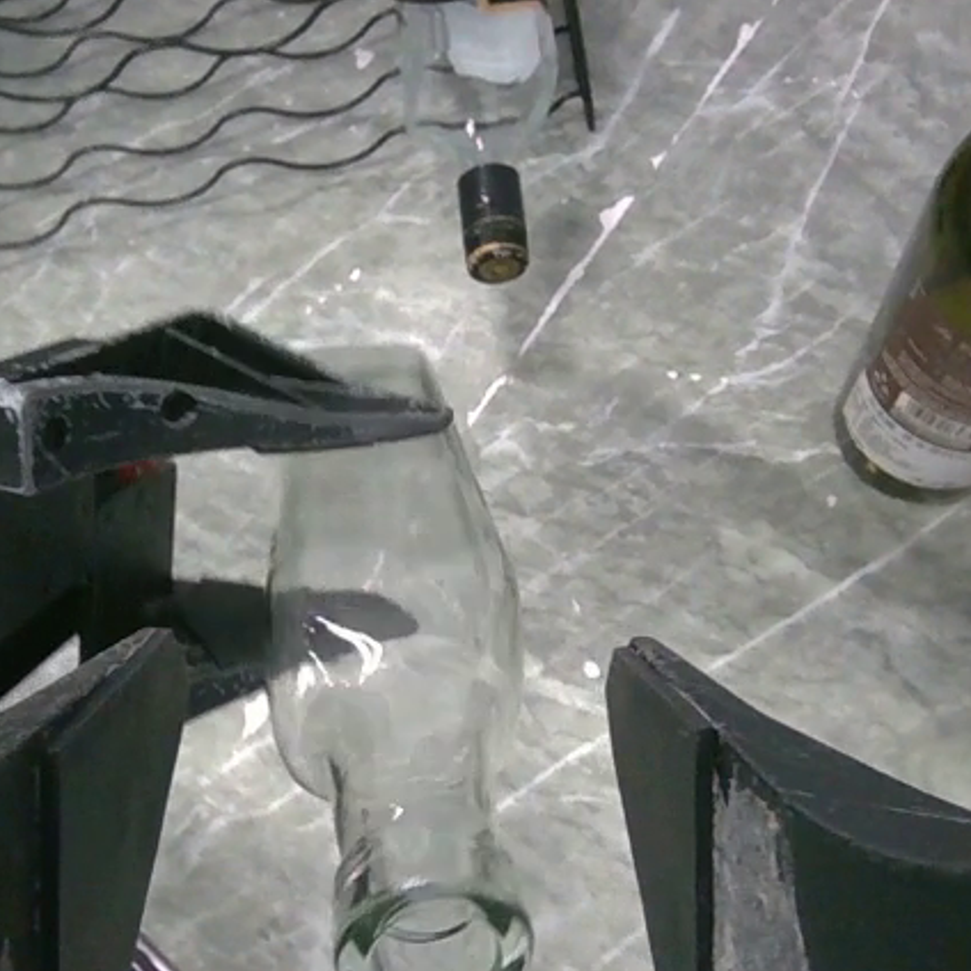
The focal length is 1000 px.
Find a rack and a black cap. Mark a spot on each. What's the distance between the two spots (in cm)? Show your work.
Rack: at (1, 108), depth ≈ 60.7 cm
Black cap: at (486, 184), depth ≈ 44.5 cm
Offset across the image ≈ 30.8 cm
Depth offset = 60.7 - 44.5 = 16.2 cm
Straight-line distance = √(offset across the image² + depth offset²) = √(30.8² + 16.2²) = 34.8 cm
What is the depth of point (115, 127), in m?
0.584
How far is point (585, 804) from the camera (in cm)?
43.6
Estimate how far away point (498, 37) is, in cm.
46.3
